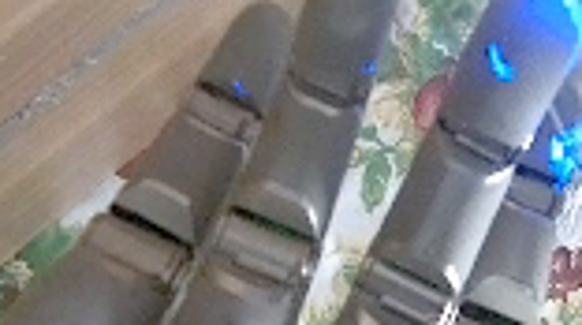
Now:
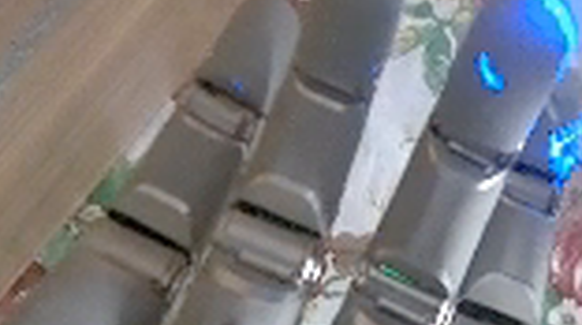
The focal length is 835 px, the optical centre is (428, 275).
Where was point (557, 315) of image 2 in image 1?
out of view
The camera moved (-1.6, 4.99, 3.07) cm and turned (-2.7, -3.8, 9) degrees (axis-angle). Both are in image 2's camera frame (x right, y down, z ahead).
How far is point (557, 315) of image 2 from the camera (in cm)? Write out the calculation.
Same point in image 1: out of view, so can't triangulate
Estimated depth ~ 61.5 cm
